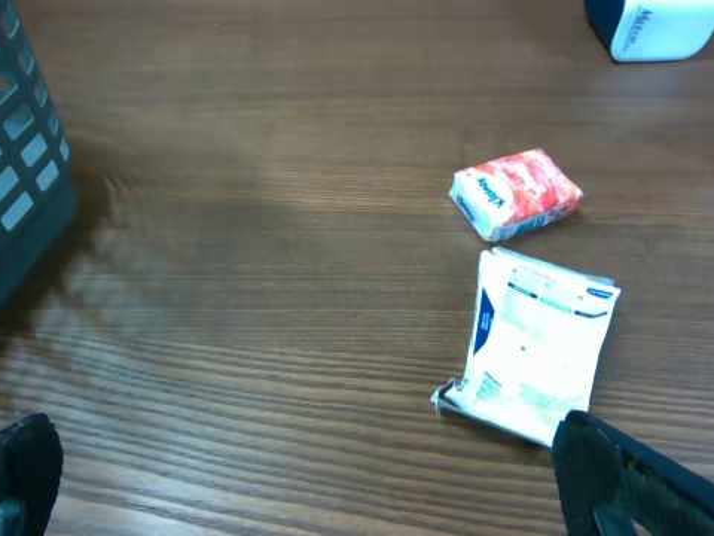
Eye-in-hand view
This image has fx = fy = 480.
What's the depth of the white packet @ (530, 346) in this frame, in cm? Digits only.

28.2

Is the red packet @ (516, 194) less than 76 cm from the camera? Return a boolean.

True

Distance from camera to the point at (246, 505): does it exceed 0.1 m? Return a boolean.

True

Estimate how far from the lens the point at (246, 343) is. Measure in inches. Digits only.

11.7

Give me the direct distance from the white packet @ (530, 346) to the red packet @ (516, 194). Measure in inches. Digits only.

4.3

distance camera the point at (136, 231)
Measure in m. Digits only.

0.345

